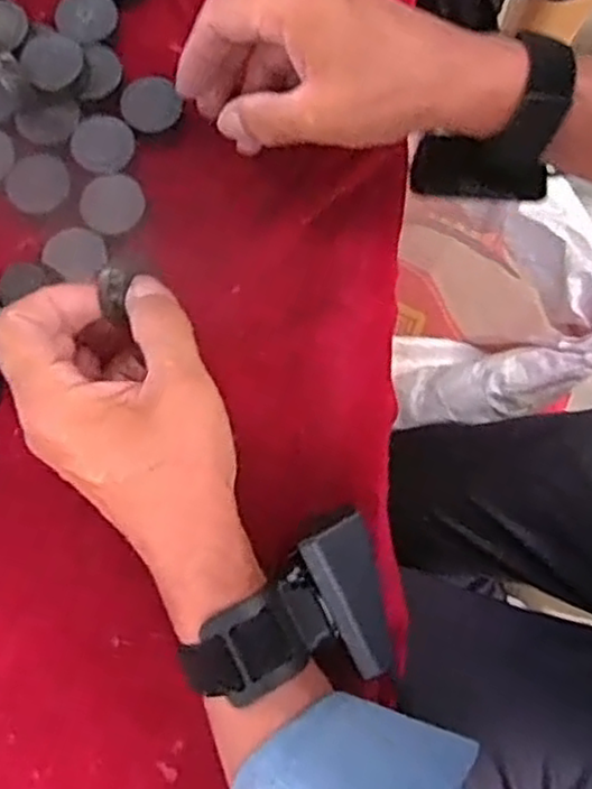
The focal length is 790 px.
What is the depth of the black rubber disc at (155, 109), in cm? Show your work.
Opposite edges: (119, 105), (183, 105)
Real size ≈ 3.4 cm
Apparent size = 183 - 119 = 64 px
Distance from the camera = focal length * real size / apparent size = 790 * 3.4 / 64 = 42.0 cm
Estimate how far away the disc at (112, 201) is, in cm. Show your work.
Opposite edges: (79, 204), (145, 204)
Real size ≈ 3.4 cm
Apparent size = 145 - 79 = 66 px
Distance from the camera = focal length * real size / apparent size = 790 * 3.4 / 66 = 40.7 cm
